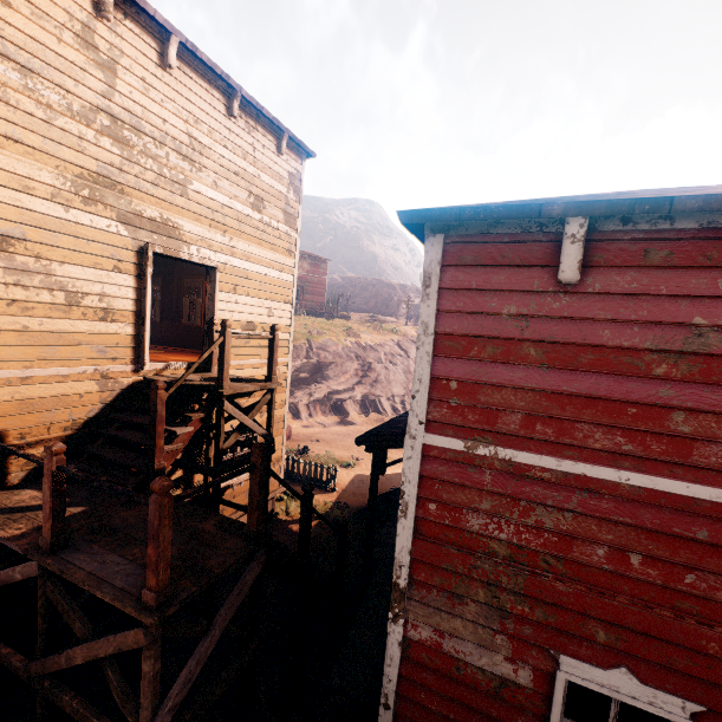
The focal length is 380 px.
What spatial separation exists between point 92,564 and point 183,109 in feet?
25.9

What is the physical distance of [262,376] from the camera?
10510mm

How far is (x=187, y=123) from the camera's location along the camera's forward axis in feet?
24.9

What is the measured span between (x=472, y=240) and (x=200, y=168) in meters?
6.87

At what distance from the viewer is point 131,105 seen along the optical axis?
6.56m

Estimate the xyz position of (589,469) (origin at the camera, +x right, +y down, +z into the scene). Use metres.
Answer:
(1.92, 0.91, 3.15)

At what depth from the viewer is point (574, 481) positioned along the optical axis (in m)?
3.20

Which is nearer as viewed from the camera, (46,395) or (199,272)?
(46,395)

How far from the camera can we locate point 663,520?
295 centimetres

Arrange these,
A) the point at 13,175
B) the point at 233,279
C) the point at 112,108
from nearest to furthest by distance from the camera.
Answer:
the point at 13,175 → the point at 112,108 → the point at 233,279

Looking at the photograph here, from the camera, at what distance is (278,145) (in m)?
10.1

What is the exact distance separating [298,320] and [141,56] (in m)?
28.2

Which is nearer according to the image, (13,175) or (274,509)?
(13,175)

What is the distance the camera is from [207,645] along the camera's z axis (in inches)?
157

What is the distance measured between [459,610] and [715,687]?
1944mm

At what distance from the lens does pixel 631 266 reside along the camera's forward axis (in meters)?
2.99

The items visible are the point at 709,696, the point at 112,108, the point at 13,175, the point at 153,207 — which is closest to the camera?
the point at 709,696

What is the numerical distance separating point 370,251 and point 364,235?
513 cm

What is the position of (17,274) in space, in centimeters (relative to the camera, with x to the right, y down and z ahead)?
(-482, -121, 537)

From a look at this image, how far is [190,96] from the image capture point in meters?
7.57

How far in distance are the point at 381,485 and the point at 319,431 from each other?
313 inches

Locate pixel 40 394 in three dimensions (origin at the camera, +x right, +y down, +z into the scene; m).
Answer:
(-4.84, 0.50, 5.76)

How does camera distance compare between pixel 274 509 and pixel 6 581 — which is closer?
pixel 6 581
